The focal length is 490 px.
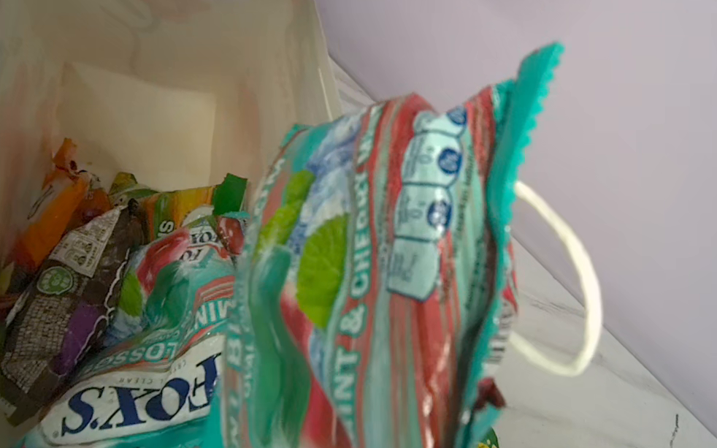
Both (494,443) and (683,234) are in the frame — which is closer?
(494,443)

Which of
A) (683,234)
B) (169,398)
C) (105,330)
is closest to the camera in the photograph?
(169,398)

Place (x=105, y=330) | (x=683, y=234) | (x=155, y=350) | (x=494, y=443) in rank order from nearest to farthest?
(x=155, y=350) → (x=105, y=330) → (x=494, y=443) → (x=683, y=234)

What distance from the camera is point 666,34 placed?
0.49 m

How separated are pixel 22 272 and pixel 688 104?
1.970 ft

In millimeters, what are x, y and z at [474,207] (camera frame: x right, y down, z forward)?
(19, -3, 77)

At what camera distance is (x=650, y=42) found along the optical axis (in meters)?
0.50

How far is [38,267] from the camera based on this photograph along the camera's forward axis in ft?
0.91

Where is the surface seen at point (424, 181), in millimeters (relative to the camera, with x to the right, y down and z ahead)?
(11, -7, 81)

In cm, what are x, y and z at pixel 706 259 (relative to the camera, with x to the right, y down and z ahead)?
(41.7, 3.9, 55.5)

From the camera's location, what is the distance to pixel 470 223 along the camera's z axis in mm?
77

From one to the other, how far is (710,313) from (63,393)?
665 millimetres

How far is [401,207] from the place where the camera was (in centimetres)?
8.3

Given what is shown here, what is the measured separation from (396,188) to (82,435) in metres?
0.21

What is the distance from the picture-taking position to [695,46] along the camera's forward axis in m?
0.48

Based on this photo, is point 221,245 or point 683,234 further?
point 683,234

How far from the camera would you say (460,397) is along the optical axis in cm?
7.4

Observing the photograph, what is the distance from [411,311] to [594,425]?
57.1 cm

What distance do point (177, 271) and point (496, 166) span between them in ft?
0.72

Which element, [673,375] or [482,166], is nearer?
[482,166]

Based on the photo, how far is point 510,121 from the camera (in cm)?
7.8

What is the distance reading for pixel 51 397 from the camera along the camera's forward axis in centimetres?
24.8

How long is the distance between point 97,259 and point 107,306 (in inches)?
1.01
